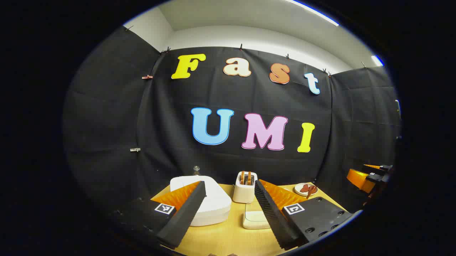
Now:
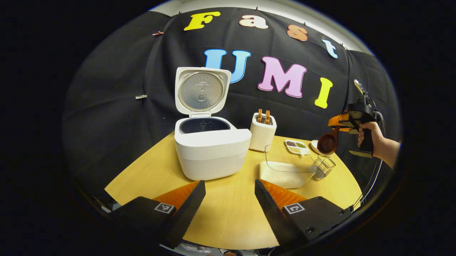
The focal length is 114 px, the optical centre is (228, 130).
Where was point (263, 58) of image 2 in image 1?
[246, 115]
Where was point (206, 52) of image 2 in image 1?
[193, 111]
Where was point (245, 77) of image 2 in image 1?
[229, 138]
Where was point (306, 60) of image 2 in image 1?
[287, 107]
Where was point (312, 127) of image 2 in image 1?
[296, 172]
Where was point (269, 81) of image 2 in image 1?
[252, 139]
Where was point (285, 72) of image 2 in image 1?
[266, 127]
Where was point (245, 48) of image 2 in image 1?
[229, 105]
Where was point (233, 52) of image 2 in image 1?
[218, 111]
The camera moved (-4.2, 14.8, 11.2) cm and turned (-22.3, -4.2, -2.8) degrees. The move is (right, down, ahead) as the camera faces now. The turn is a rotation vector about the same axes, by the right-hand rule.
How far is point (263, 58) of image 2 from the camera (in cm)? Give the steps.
Same point in image 1: (246, 115)
Lens distortion: too large to triangulate
Depth by eye ≈ 61.5 cm
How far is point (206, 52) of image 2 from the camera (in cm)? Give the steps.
Same point in image 1: (193, 111)
Lens distortion: too large to triangulate
Depth by eye ≈ 62.9 cm
